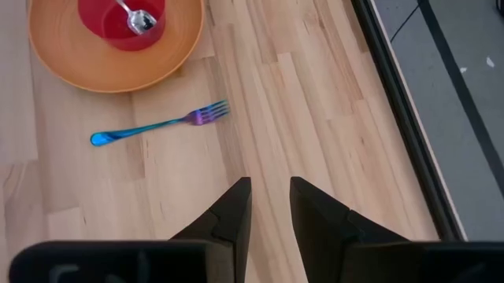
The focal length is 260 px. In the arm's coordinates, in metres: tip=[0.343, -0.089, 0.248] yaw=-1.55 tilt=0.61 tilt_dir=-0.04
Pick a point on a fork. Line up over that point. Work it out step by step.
Fork: at (207, 114)
Where the gripper would land: (249, 202)
Gap right in the picture ~ -0.062 m
Gap up in the picture ~ 0.127 m
Picture right, in the arm's axes = (cos(yaw), sin(yaw)) = (cos(-1.55), sin(-1.55)) = (0.021, -1.000)
Picture up, in the arm's axes = (-sin(yaw), cos(yaw)) = (1.000, 0.021)
Move = gap right * picture right + gap up * picture up = -0.062 * (0.021, -1.000) + 0.127 * (1.000, 0.021) = (0.126, 0.065) m
New position = tip + move = (0.343, -0.089) + (0.126, 0.065) = (0.469, -0.024) m
Distance to move = sqrt(0.126**2 + 0.065**2) = 0.142 m
Lined up before the move (within 0.02 m)? 0.142 >= 0.02, so no
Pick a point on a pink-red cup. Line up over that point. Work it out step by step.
Pink-red cup: at (104, 16)
Where the gripper would land: (249, 202)
Gap right in the picture ~ -0.227 m
Gap up in the picture ~ 0.282 m
Picture right, in the arm's axes = (cos(yaw), sin(yaw)) = (cos(-1.55), sin(-1.55)) = (0.021, -1.000)
Picture up, in the arm's axes = (-sin(yaw), cos(yaw)) = (1.000, 0.021)
Move = gap right * picture right + gap up * picture up = -0.227 * (0.021, -1.000) + 0.282 * (1.000, 0.021) = (0.277, 0.233) m
New position = tip + move = (0.343, -0.089) + (0.277, 0.233) = (0.620, 0.144) m
Distance to move = sqrt(0.277**2 + 0.233**2) = 0.362 m
Lined up before the move (within 0.02 m)? 0.362 >= 0.02, so no
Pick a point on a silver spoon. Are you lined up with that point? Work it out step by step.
Silver spoon: at (142, 20)
Where the gripper would land: (249, 202)
Gap right in the picture ~ -0.161 m
Gap up in the picture ~ 0.263 m
Picture right, in the arm's axes = (cos(yaw), sin(yaw)) = (cos(-1.55), sin(-1.55)) = (0.021, -1.000)
Picture up, in the arm's axes = (-sin(yaw), cos(yaw)) = (1.000, 0.021)
Move = gap right * picture right + gap up * picture up = -0.161 * (0.021, -1.000) + 0.263 * (1.000, 0.021) = (0.260, 0.167) m
New position = tip + move = (0.343, -0.089) + (0.260, 0.167) = (0.603, 0.078) m
Distance to move = sqrt(0.260**2 + 0.167**2) = 0.309 m
Lined up (within 0.02 m)? 0.309 >= 0.02, so no
